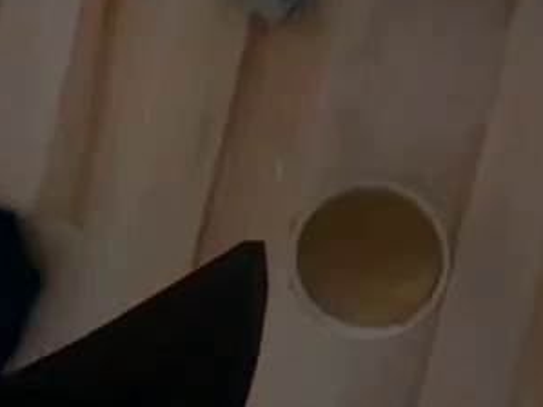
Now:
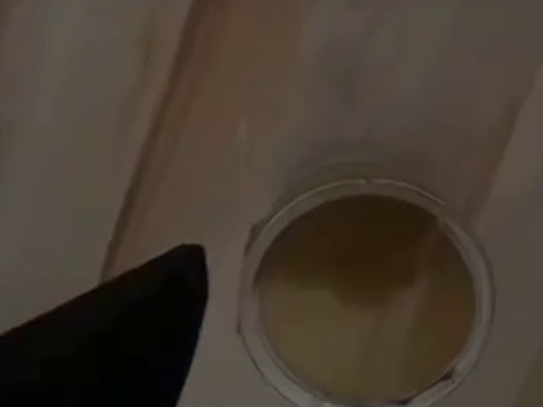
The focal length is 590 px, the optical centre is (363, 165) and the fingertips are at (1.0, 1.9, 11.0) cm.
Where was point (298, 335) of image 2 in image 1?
[331, 286]
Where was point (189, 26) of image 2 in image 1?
[234, 102]
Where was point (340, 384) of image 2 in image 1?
[359, 314]
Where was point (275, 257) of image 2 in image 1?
[308, 238]
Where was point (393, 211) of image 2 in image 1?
[381, 200]
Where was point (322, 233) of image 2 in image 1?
[337, 219]
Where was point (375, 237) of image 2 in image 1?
[373, 217]
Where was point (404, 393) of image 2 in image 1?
[401, 316]
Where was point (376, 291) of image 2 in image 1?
[379, 253]
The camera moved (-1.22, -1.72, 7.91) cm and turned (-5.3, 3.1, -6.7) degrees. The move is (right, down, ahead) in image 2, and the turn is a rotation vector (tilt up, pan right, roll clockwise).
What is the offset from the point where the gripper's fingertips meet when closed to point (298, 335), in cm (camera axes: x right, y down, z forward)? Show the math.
Same point in image 1: (331, 286)
Lens distortion: small
Without the rotation = (331, 286) rotated by (5.3, -3.1, 6.7) degrees = (289, 224)
Shift in y = 224 - 335 = -111 px
Pixels from centre = 224 - 165 = 59 px
Depth = (focal length × move down - pixels from centre × move ahead) / shift = (590 × (-1.72) - 59 × 7.91) / (-111) = (-1014.8 - 466.69) / (-111) = -1481.49 / (-111) = 13.3 cm
Right of the camera = (x - centre x) × depth / focal length = (298 - 363) × 13.3 / 590 = -1.5 cm
Down from the camera = (y - centre y) × depth / focal length = (335 - 165) × 13.3 / 590 = 3.8 cm
From the fingertips = (right, down, depth) - fingertips = (-1.5, 3.8, 13.3) - (1.0, 1.9, 11.0) = (-2.5, 1.9, 2.3) cm
If I closed now, would that point be between the fingertips? no
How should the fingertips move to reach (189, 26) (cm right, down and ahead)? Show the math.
Same point in image 1: (234, 102)
Lens distortion: small
Without the rotation = (234, 102) rotated by (5.3, -3.1, 6.7) degrees = (210, 28)
Shift in x = 210 - 189 = 21 px
Pixels from centre = 210 - 363 = -153 px
Depth = (focal length × move right - pixels from centre × move ahead) / shift = (590 × (-1.22) - (-153) × 7.91) / 21 = (-719.8 - (-1210.23)) / 21 = 490.43 / 21 = 23.4 cm
Right of the camera = (x - centre x) × depth / focal length = (189 - 363) × 23.4 / 590 = -6.9 cm
Down from the camera = (y - centre y) × depth / focal length = (26 - 165) × 23.4 / 590 = -5.5 cm
From the fingertips = (right, down, depth) - fingertips = (-6.9, -5.5, 23.4) - (1.0, 1.9, 11.0) = (-7.9, -7.4, 12.4) cm
If I closed now, would that point be between the fingertips? no
